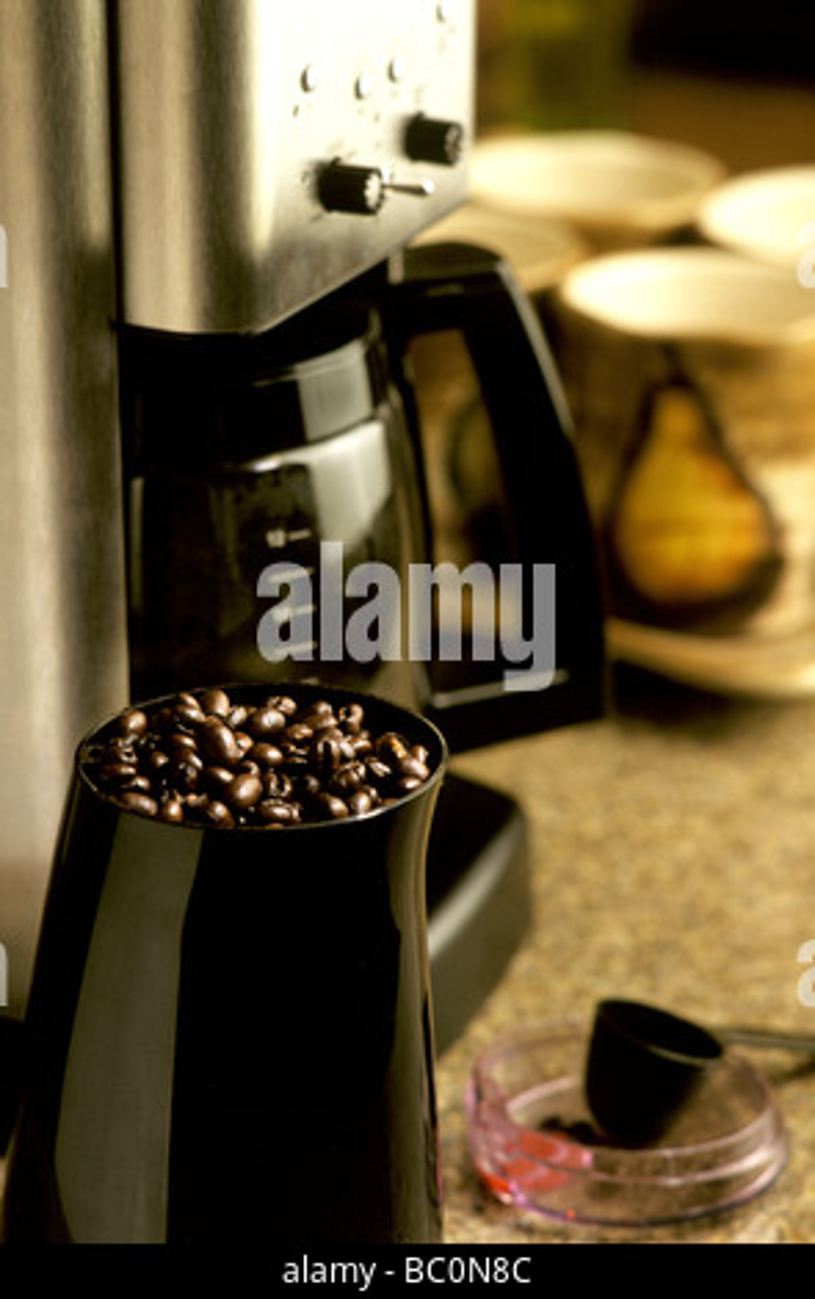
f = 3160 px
What's the physical length of the carafe handle? Roughly is fine. Tell me briefly. Answer: It measures roughly 16 centimeters.
Looking at this picture, how long is the pile of coffee beans? Roughly is fine. Tell me briefly. Answer: It's 9 centimeters long.
